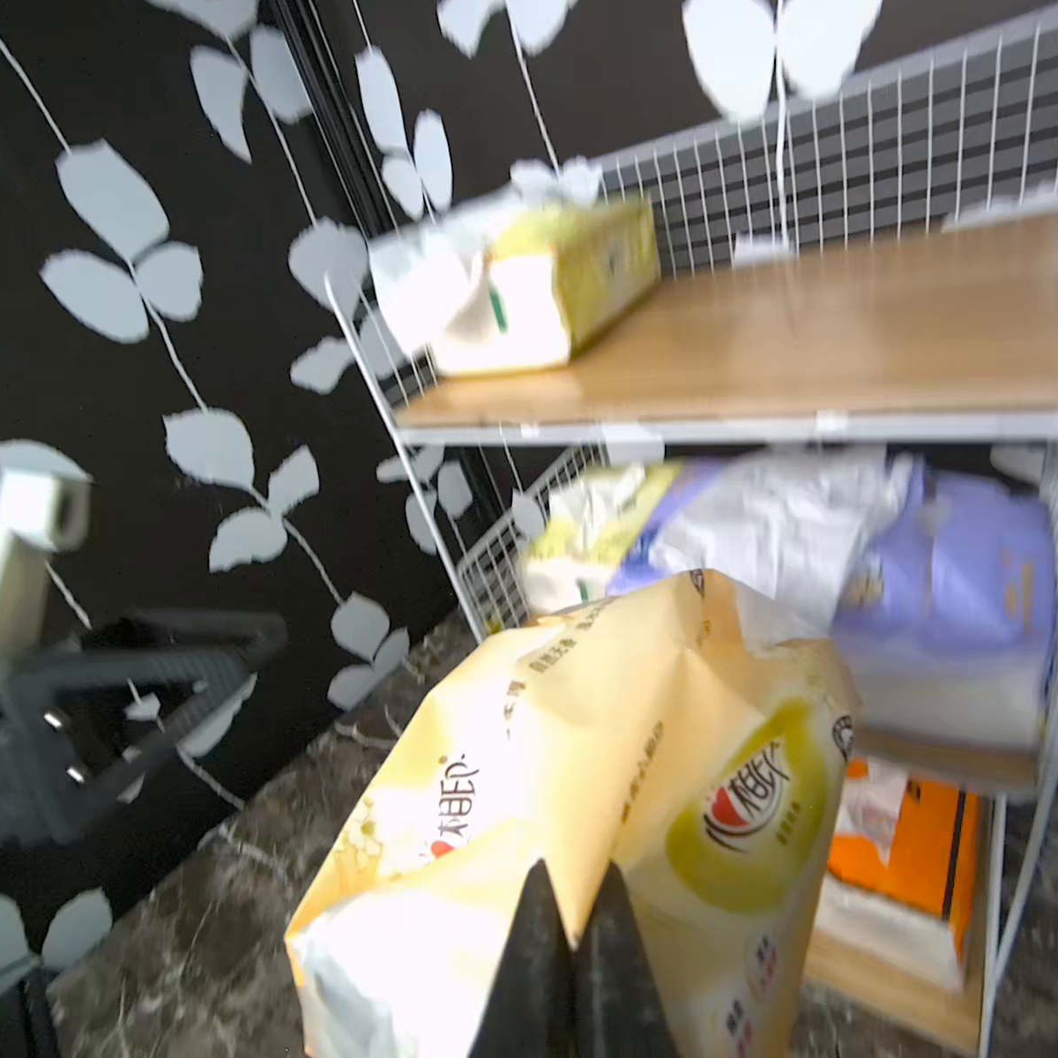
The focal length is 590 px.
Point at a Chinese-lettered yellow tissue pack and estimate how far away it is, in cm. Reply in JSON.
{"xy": [551, 780], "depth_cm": 10.1}
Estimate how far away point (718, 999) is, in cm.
8.7
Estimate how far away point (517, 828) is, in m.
0.099
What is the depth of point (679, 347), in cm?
27.3
